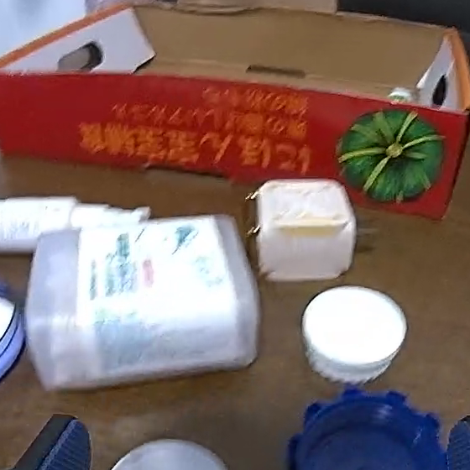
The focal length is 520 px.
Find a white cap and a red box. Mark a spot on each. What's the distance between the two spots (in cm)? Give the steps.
White cap: at (354, 329), depth ≈ 20.1 cm
Red box: at (242, 94), depth ≈ 26.9 cm
Difference in the image plane ≈ 12.9 cm
Depth difference = 26.9 − 20.1 = 6.8 cm
Total distance = √(difference in the image plane² + depth difference²) = √(12.9² + 6.8²) = 14.6 cm
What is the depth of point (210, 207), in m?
0.294
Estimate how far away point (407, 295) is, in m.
0.240
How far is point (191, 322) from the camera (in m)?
0.176
